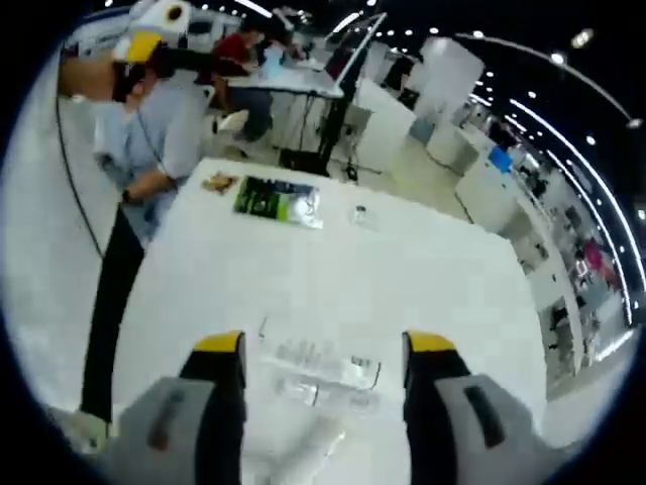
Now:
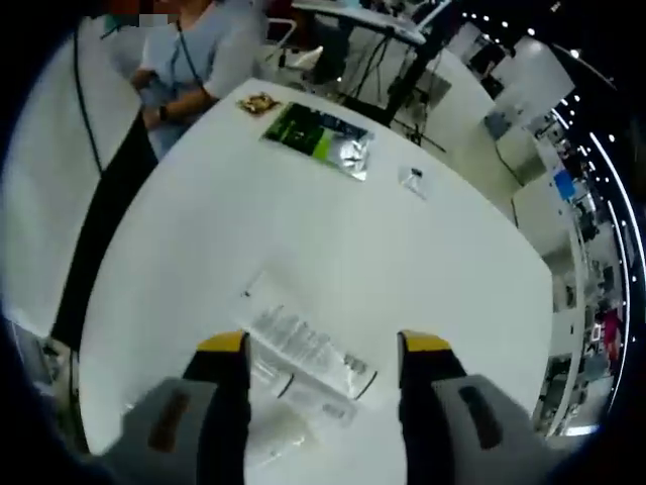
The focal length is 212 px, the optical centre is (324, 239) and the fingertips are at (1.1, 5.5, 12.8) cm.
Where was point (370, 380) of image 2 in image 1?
[378, 369]
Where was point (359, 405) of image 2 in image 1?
[377, 393]
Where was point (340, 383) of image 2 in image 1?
[355, 379]
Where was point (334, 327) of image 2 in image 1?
[338, 341]
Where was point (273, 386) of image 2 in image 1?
[305, 398]
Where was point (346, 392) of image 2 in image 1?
[363, 385]
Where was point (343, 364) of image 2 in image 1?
[351, 364]
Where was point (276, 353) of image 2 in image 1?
[297, 371]
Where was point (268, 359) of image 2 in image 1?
[295, 378]
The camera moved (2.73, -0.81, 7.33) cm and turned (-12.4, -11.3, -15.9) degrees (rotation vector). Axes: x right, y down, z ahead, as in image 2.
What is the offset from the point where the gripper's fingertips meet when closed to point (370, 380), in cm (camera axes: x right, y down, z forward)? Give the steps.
Same point in image 1: (378, 369)
Lens distortion: noticeable, but triangulation still works here
Corrected for the turn = (378, 369) rotated by (12.4, 11.3, 15.9) degrees = (386, 332)
Disparity in y = 332 - 380 = -48 px
Pixels from centre = 332 - 239 = 93 px
Depth = (focal length × move down - pixels from centre × move ahead) / disparity = (212 × (-0.81) - 93 × 7.33) / (-48) = (-171.72 - 681.69) / (-48) = -853.41 / (-48) = 17.8 cm
Right of the camera ≈ 4.8 cm
Down from the camera ≈ 14.4 cm
From the fingertips = (right, down, depth) - fingertips = (4.8, 14.4, 17.8) - (1.1, 5.5, 12.8) = (3.7, 8.9, 5.0) cm
If I closed now, would that point be between the fingertips? no
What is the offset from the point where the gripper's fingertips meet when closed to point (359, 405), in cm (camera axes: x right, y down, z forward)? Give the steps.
Same point in image 1: (377, 393)
Lens distortion: noticeable, but triangulation still works here
Corrected for the turn = (377, 393) rotated by (12.4, 11.3, 15.9) degrees = (378, 350)
Disparity in y = 350 - 405 = -55 px
Pixels from centre = 350 - 239 = 111 px
Depth = (focal length × move down - pixels from centre × move ahead) / disparity = (212 × (-0.81) - 111 × 7.33) / (-55) = (-171.72 - 813.63) / (-55) = -985.35 / (-55) = 17.9 cm
Right of the camera ≈ 3.9 cm
Down from the camera ≈ 18.4 cm
From the fingertips = (right, down, depth) - fingertips = (3.9, 18.4, 17.9) - (1.1, 5.5, 12.8) = (2.8, 12.9, 5.1) cm
If I closed now, would that point be between the fingertips? no
